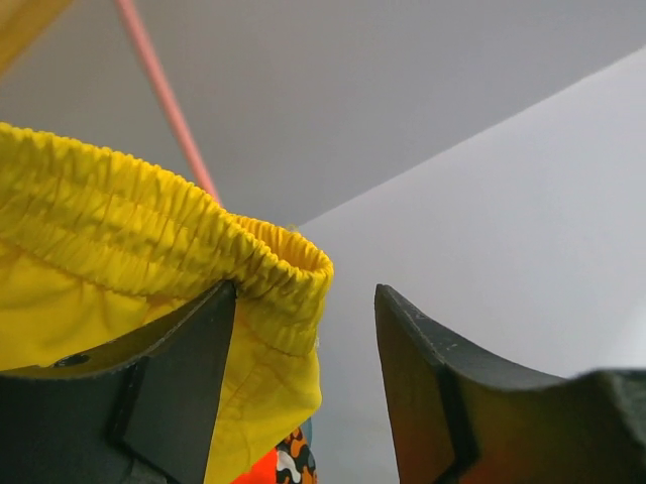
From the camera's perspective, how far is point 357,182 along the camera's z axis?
0.803 m

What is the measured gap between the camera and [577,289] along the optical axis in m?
0.677

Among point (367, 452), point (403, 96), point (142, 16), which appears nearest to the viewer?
point (142, 16)

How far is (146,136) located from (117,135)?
0.113ft

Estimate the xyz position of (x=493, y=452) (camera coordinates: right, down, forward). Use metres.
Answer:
(0.024, 0.029, 0.055)

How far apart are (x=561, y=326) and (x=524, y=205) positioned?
0.734 feet

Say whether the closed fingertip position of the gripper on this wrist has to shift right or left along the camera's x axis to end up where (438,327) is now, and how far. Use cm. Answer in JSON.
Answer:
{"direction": "right", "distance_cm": 3.6}

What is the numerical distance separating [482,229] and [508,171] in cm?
11.8

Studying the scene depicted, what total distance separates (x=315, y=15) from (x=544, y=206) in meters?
0.534

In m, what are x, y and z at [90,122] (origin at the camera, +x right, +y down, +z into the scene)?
(-0.270, -0.143, 0.457)

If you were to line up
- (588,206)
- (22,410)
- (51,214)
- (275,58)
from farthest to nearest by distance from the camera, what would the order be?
(588,206)
(275,58)
(51,214)
(22,410)

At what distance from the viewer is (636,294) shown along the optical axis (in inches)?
25.40

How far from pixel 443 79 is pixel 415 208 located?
0.282 m

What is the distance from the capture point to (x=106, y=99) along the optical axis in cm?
43.4

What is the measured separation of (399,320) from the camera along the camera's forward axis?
0.350 ft

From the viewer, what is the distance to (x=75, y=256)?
0.457 feet

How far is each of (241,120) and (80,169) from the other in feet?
1.429

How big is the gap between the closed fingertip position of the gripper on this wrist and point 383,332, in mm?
33

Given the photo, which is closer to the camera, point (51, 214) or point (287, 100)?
point (51, 214)

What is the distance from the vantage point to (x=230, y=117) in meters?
0.529

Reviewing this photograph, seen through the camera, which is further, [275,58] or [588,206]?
[588,206]

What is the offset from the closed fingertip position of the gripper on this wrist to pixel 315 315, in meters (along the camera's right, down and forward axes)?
(0.004, 0.010, 0.005)

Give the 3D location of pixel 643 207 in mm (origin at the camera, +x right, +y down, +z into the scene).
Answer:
(540, -63, 655)

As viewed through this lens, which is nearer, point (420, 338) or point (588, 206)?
point (420, 338)

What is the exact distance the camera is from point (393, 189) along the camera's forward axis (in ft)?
2.729

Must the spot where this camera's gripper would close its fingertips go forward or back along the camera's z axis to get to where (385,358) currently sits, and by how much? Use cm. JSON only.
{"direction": "back", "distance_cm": 2.1}

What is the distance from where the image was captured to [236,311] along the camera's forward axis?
154 mm
